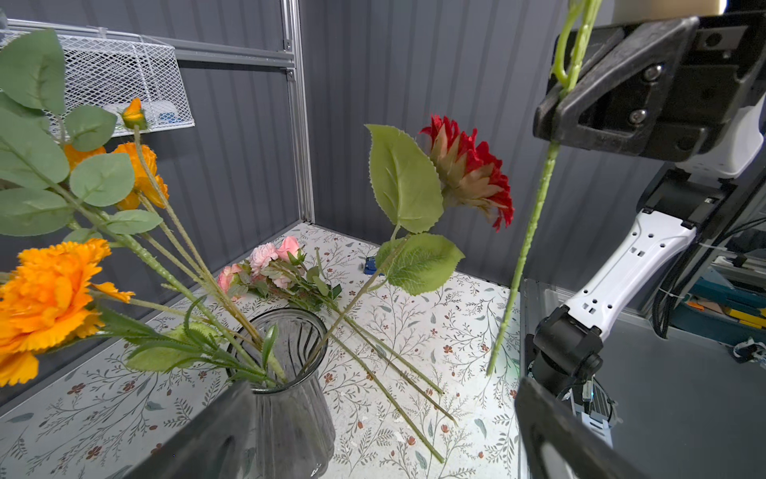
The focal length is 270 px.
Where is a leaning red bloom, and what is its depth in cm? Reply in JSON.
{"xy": [468, 175], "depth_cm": 19.7}
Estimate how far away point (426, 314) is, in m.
0.61
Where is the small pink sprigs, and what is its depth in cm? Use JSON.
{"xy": [264, 257], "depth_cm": 57.9}
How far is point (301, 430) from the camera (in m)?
0.29
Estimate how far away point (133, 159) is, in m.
0.23
